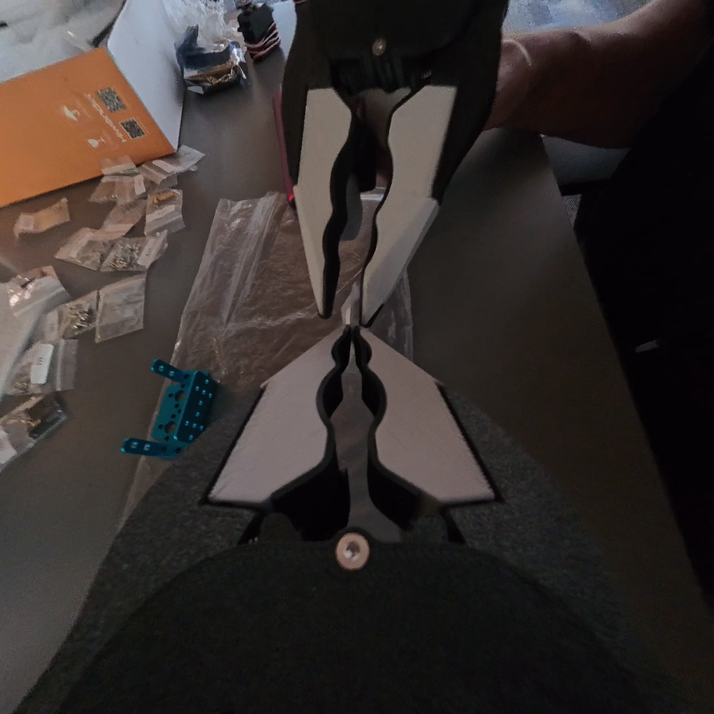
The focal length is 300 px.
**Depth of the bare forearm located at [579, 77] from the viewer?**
7.8 inches

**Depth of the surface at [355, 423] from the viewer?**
7.1 inches

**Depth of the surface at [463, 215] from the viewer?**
9.2 inches

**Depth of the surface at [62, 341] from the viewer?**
9.2 inches

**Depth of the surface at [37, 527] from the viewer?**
7.3 inches

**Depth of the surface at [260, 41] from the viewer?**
14.7 inches

